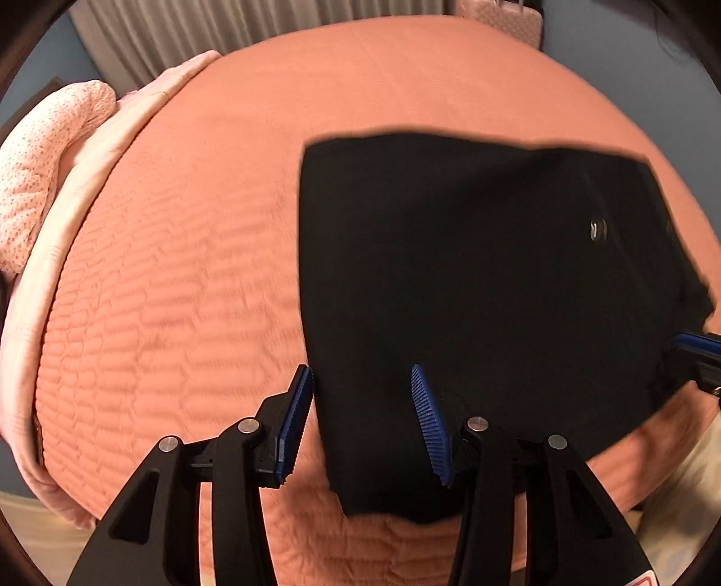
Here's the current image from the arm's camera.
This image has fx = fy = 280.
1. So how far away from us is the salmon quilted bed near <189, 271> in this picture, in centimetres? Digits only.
18.8
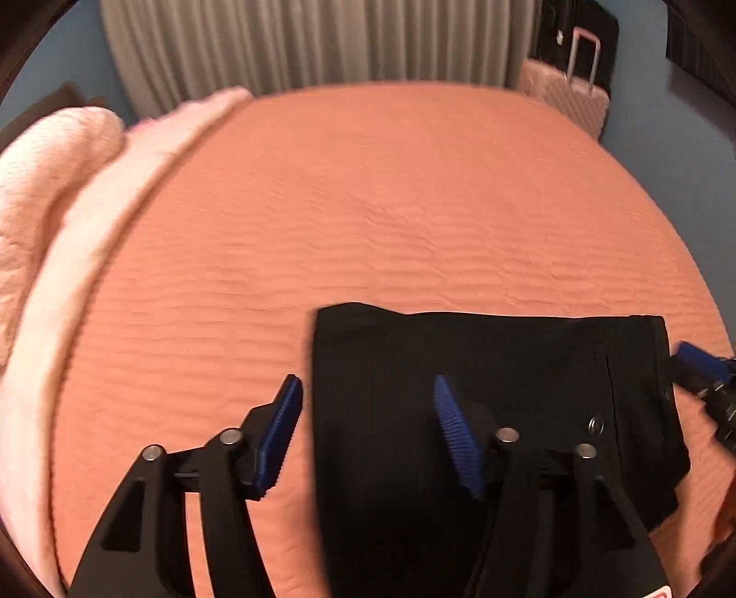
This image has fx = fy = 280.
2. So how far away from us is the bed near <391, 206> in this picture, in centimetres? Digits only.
37.9
